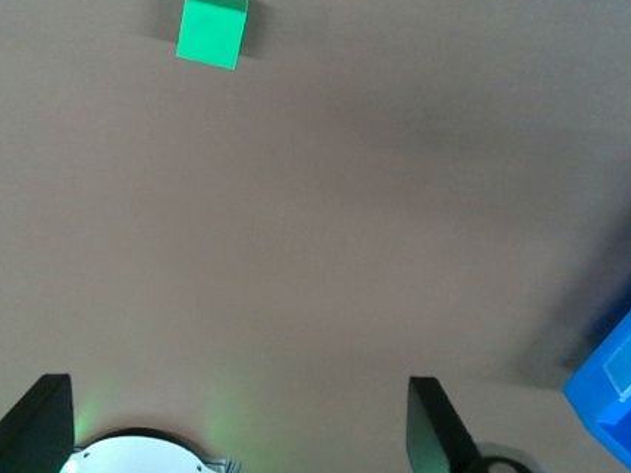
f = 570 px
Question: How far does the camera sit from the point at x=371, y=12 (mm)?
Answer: 340 millimeters

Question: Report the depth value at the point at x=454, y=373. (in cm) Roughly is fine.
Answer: 57 centimeters

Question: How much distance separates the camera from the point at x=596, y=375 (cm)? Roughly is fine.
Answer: 50 centimeters

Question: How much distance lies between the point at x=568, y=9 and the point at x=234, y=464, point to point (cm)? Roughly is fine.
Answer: 56 centimeters

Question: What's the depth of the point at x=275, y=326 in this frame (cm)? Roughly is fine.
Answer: 52 centimeters

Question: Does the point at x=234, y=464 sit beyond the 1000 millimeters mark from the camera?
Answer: no

